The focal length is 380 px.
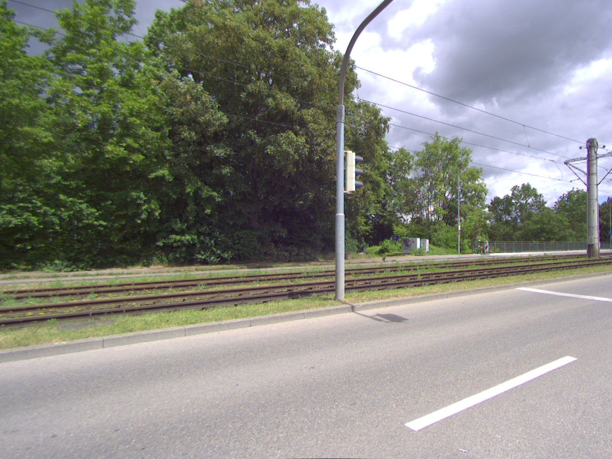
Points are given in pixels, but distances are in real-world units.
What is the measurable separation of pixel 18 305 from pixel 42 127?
37.5ft

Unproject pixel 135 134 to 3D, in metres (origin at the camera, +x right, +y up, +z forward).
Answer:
(-7.85, 4.24, 18.04)

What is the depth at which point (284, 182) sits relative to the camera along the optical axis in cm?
2117

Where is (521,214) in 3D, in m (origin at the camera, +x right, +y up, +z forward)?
(37.23, 2.42, 62.59)

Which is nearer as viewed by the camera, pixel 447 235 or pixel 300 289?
pixel 300 289

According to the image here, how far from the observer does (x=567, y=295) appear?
8501 millimetres

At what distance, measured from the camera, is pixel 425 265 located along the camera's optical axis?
677 inches

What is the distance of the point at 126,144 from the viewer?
19047 mm

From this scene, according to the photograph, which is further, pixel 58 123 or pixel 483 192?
pixel 483 192

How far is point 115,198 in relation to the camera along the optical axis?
18.5 meters

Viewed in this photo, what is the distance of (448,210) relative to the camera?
137 feet

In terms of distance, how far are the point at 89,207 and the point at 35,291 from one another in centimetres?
887

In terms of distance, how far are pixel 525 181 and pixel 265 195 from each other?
59.8 m

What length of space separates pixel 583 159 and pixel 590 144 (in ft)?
3.83

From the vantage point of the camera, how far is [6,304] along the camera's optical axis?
7.77 metres

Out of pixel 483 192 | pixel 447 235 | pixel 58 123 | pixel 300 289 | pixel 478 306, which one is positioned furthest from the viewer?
pixel 483 192

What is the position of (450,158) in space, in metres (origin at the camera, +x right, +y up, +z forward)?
(15.97, 7.52, 40.71)

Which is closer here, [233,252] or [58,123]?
[58,123]

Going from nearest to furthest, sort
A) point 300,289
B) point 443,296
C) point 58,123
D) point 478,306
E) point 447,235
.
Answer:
point 478,306
point 443,296
point 300,289
point 58,123
point 447,235

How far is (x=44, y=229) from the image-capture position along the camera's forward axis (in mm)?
21126

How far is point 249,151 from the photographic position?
68.2 feet

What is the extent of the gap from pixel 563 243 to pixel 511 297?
52281mm

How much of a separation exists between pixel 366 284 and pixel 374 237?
130ft
